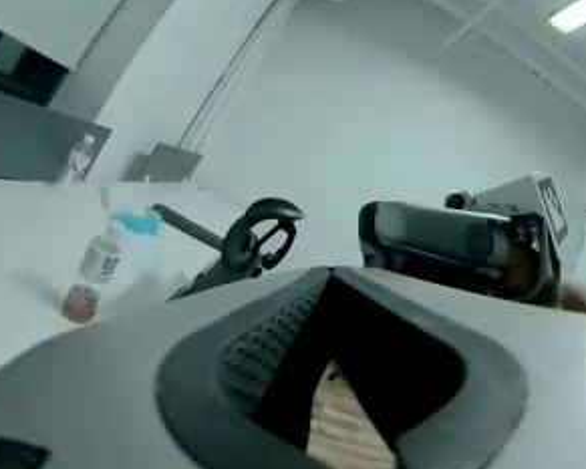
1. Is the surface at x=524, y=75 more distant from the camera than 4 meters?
No
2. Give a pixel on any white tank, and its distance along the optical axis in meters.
White tank not found
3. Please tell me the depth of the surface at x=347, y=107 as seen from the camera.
2.26 meters
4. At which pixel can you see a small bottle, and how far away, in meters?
x=91, y=274, 0.54 meters
